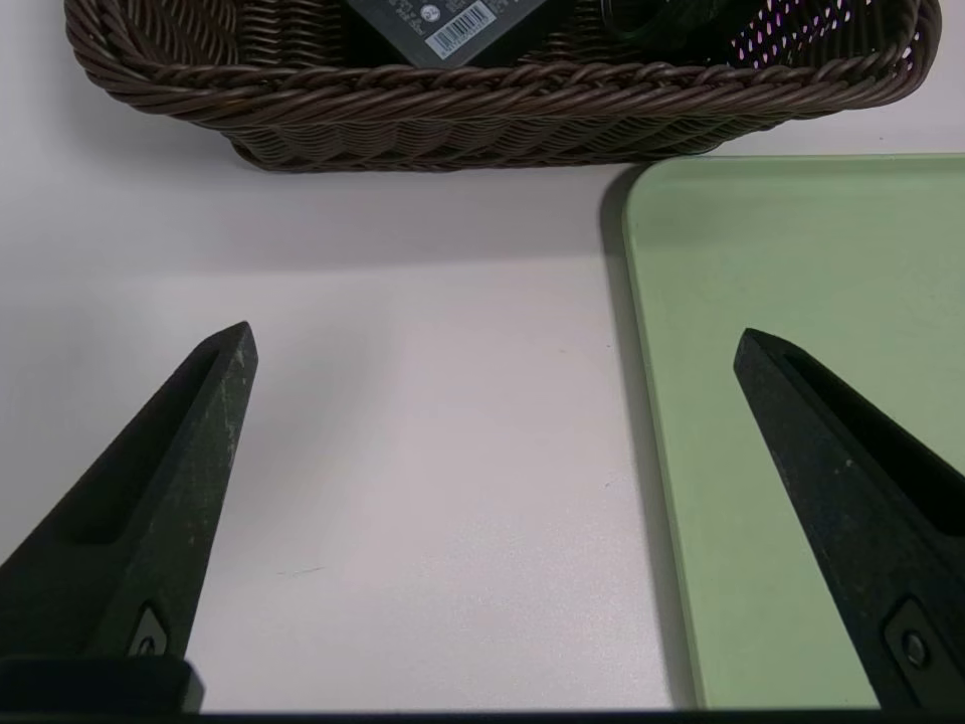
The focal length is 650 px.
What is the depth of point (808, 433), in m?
0.100
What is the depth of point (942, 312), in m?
0.315
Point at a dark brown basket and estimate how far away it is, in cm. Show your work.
Position in the image: (497, 112)
Edge pixels: (98, 85), (919, 85)
Size in the image = 919 - 98 = 821 px
Real size: about 27.7 cm
Depth = focal length * real size / size in the image = 650 * 27.7 / 821 = 21.9 cm
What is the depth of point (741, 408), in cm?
29.0
